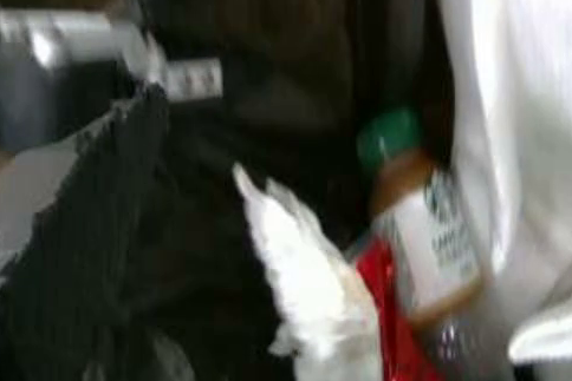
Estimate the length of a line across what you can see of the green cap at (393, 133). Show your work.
Physical span ≈ 3.6 cm
Edge pixels: (358, 155), (418, 119)
Apparent span = √((418 − 358)² + (155 − 119)²) = 70 px
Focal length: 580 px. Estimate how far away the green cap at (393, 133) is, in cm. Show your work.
Depth = focal length × physical span / apparent span = 580 × 3.6 / 70 = 29.8 cm
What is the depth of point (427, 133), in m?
0.309
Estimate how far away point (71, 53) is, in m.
0.203
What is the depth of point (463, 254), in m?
0.299
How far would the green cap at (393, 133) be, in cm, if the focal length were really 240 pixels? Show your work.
Depth = focal length × physical span / apparent span = 240 × 3.6 / 70 = 12.3 cm
